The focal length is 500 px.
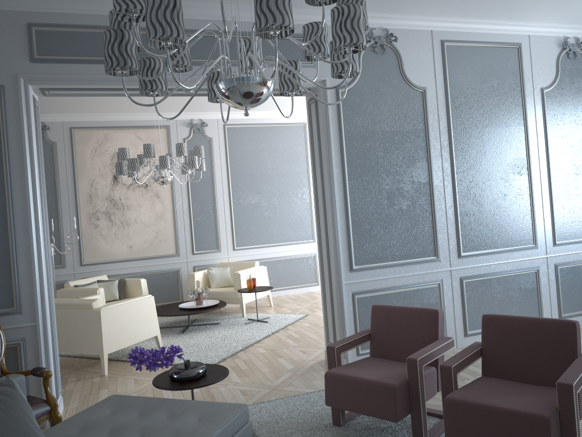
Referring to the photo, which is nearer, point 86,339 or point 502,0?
point 502,0

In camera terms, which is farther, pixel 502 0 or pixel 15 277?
pixel 502 0

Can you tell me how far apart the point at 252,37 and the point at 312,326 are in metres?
4.00

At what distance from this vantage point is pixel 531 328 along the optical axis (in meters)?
2.48

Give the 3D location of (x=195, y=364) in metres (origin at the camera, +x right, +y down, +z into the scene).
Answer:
(-0.53, 0.86, 2.79)

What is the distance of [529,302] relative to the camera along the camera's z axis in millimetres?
4460

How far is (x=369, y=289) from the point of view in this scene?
3965mm

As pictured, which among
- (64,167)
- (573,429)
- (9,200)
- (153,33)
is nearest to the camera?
(153,33)

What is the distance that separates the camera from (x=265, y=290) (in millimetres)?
5663

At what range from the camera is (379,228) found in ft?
13.1

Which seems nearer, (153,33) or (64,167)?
(153,33)

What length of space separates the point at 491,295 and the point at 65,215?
5.25 m

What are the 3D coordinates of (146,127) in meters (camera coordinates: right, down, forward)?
(-2.00, -1.13, 6.96)

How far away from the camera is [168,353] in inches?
105

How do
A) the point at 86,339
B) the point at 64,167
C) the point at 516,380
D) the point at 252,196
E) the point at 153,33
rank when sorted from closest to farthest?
the point at 153,33
the point at 516,380
the point at 86,339
the point at 64,167
the point at 252,196

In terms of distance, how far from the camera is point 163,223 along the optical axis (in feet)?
23.0

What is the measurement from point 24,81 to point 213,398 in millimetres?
2445

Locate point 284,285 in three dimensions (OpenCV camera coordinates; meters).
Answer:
(-0.10, 1.13, 7.55)

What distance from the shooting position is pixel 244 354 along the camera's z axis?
453cm

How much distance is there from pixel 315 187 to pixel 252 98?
2259 millimetres

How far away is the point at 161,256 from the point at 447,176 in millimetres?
4258

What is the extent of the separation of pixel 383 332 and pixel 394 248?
3.66ft

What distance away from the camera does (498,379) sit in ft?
8.25
